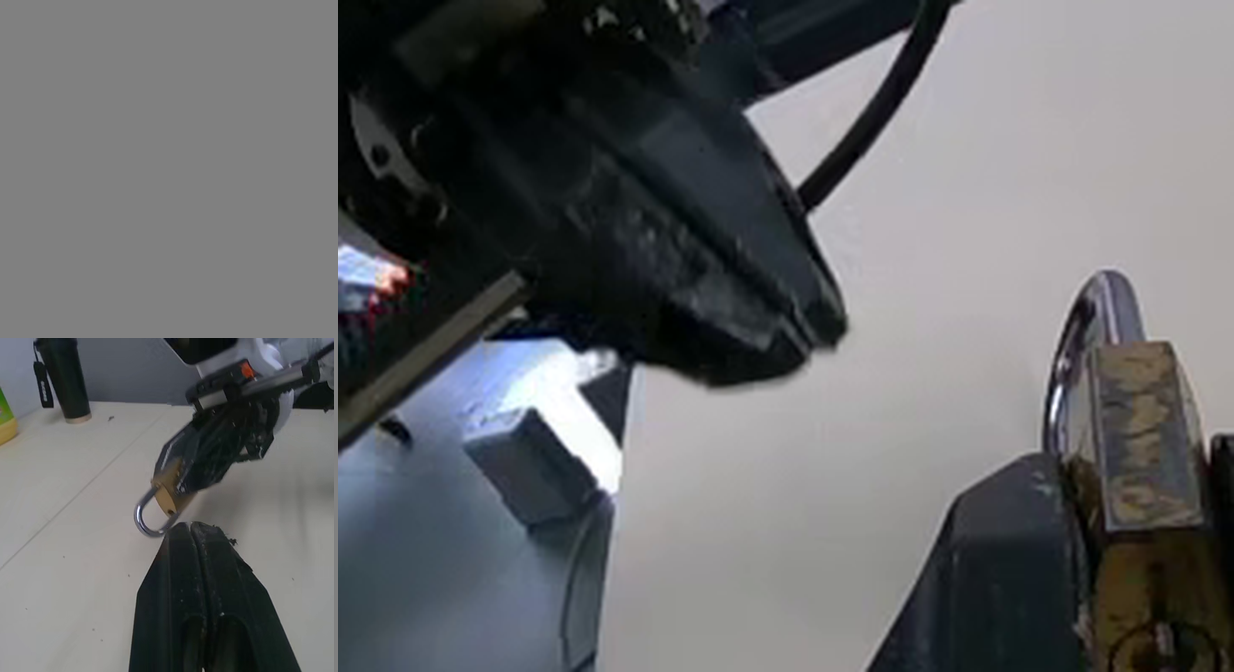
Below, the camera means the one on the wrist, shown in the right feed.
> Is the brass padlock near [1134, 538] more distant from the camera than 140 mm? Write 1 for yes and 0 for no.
0
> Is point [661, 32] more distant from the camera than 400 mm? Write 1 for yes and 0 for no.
0
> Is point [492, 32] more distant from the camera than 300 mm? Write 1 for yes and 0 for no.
0
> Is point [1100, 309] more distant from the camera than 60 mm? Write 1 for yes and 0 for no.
1
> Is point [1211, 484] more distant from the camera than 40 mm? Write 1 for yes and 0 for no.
1
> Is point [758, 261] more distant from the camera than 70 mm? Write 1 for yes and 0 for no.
1
